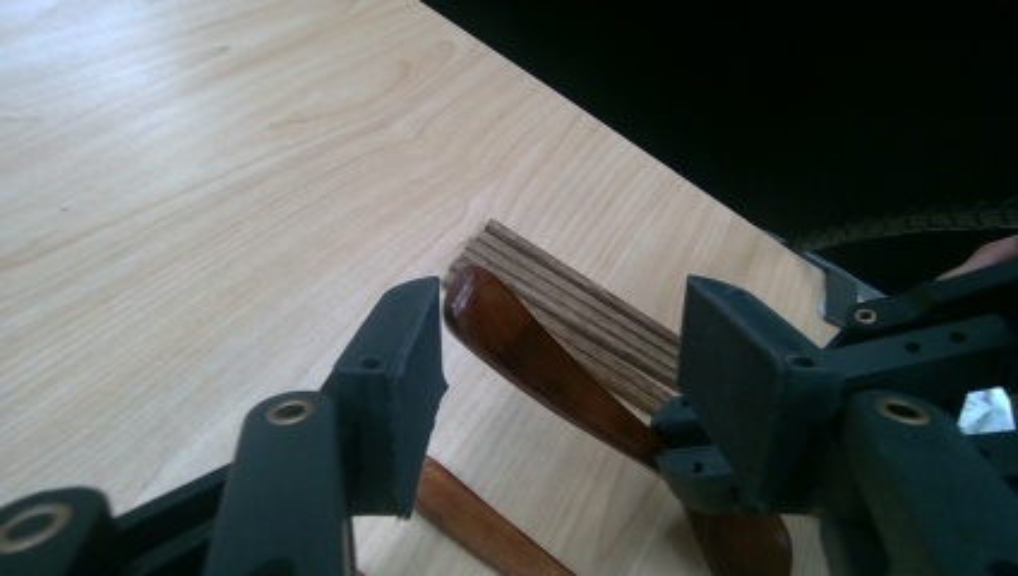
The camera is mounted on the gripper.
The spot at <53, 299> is 0.0 cm above the table.
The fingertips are 9.6 cm off the table.
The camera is 18.5 cm above the table.
